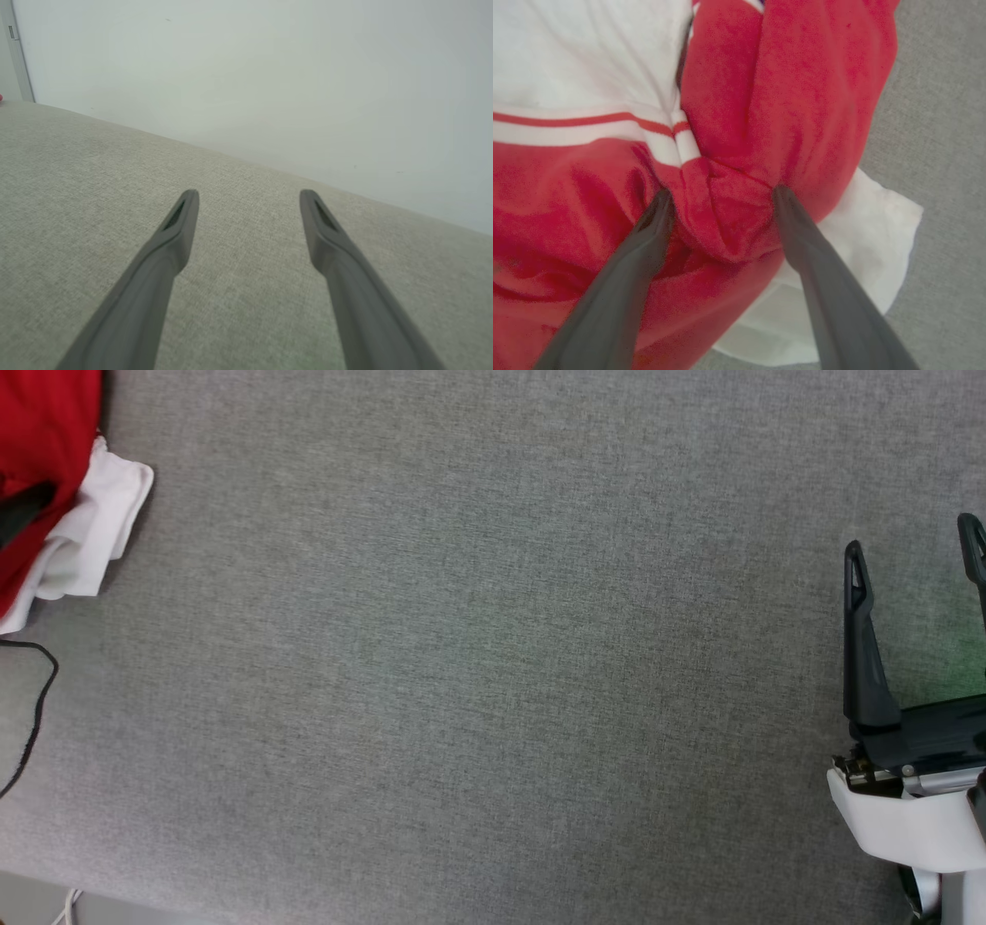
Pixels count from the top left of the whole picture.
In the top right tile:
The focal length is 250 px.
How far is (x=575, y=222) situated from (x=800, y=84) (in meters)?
0.108

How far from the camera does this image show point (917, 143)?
0.418 feet

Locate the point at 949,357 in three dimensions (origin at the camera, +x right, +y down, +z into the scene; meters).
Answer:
(0.114, 0.093, 0.132)

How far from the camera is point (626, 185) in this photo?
0.332 feet

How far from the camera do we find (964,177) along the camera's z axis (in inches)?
5.12

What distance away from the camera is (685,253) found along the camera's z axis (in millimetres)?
108

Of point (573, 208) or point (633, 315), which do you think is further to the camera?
point (573, 208)

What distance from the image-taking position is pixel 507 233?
0.326ft

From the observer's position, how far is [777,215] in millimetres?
95

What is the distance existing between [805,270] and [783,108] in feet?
0.209

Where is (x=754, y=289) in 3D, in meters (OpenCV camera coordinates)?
(0.006, 0.044, 0.107)

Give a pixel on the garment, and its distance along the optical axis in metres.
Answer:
[779,77], 0.104 metres

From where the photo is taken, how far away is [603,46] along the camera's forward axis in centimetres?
10.4

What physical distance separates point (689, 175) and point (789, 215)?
0.042 m

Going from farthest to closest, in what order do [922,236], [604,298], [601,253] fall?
[922,236]
[601,253]
[604,298]

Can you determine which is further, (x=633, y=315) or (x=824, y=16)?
(x=824, y=16)

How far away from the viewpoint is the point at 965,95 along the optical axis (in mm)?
131

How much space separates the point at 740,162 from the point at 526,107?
0.320ft

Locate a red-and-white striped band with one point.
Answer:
[537, 121]

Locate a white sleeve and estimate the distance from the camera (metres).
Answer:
(563, 46), 0.104 metres
